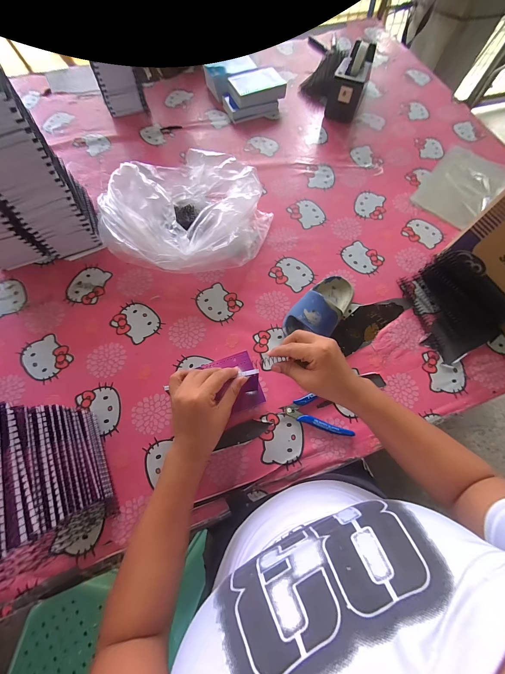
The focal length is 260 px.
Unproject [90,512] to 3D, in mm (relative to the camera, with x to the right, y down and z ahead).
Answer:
(-202, 218, 325)

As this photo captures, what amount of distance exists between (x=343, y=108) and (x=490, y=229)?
502 millimetres

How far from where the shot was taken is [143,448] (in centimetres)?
41.5

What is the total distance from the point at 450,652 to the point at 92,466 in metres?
0.400

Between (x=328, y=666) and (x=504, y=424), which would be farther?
(x=504, y=424)

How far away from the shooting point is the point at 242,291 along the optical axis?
52.0 cm

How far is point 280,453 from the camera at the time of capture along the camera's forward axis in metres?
0.419

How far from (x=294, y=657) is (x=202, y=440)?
0.193 metres

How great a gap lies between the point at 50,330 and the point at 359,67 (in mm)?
923

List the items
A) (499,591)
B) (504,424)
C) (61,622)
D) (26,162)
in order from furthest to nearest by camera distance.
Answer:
(504,424) → (61,622) → (26,162) → (499,591)

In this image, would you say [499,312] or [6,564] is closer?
[6,564]

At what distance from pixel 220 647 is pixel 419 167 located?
2.995 feet

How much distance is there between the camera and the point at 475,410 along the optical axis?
4.329 ft

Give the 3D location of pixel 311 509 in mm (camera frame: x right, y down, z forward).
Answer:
(70, 204, 310)

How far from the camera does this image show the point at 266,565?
0.679ft

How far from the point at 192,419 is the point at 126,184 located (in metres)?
0.438

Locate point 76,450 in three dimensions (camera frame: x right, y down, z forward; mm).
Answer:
(-233, 150, 345)

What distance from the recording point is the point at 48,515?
0.269 metres

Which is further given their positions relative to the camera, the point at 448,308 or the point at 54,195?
the point at 448,308

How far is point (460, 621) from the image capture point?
0.138m

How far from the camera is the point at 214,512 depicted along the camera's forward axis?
0.388 m

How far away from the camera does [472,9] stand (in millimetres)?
1225

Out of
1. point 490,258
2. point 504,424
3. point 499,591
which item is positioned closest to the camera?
point 499,591
